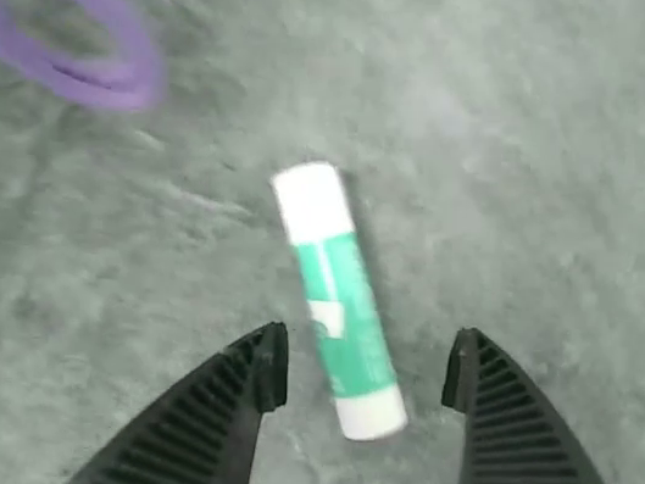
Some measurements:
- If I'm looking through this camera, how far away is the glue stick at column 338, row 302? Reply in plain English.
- In this image, the depth of the glue stick at column 338, row 302 is roughly 16.6 centimetres.
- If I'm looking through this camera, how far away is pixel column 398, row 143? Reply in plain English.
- In this image, the depth of pixel column 398, row 143 is roughly 19.0 centimetres.
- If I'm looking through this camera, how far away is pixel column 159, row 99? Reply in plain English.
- In this image, the depth of pixel column 159, row 99 is roughly 18.3 centimetres.
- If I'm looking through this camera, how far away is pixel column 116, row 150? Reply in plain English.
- In this image, the depth of pixel column 116, row 150 is roughly 17.9 centimetres.
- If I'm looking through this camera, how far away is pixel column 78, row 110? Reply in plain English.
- In this image, the depth of pixel column 78, row 110 is roughly 17.9 centimetres.
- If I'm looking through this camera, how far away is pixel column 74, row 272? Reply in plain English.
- In this image, the depth of pixel column 74, row 272 is roughly 17.2 centimetres.
